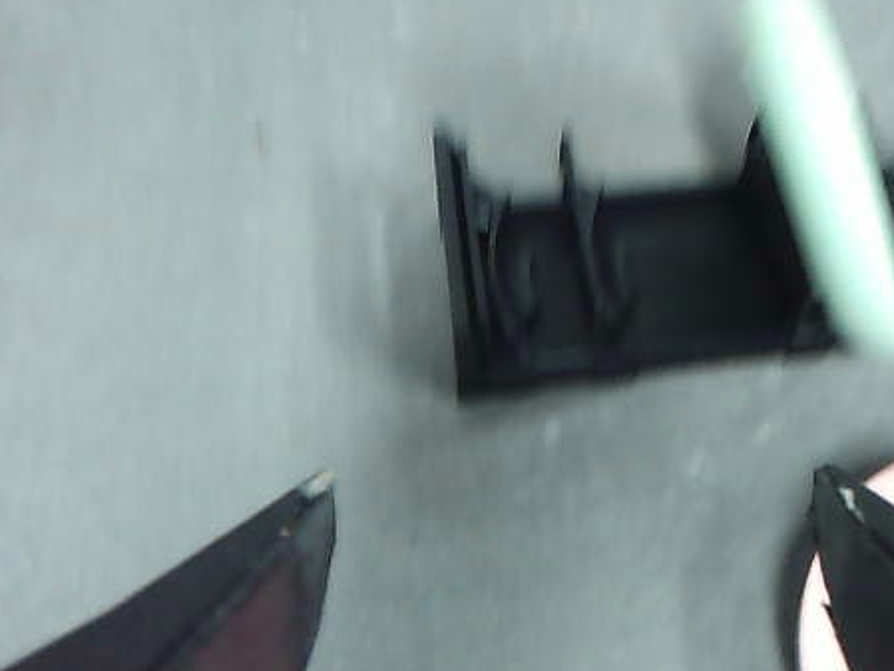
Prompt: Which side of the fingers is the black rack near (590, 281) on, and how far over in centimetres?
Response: right: 0.6 centimetres

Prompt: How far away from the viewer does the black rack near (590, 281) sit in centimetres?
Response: 46.9 centimetres

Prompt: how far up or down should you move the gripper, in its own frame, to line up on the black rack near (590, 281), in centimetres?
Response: down: 9.3 centimetres

